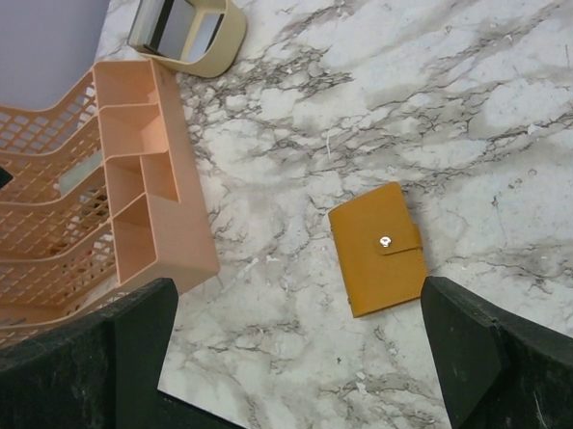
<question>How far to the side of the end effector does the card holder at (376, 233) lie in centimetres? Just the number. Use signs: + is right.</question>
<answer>6.0</answer>
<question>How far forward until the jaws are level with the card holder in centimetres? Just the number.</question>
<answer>15.7</answer>
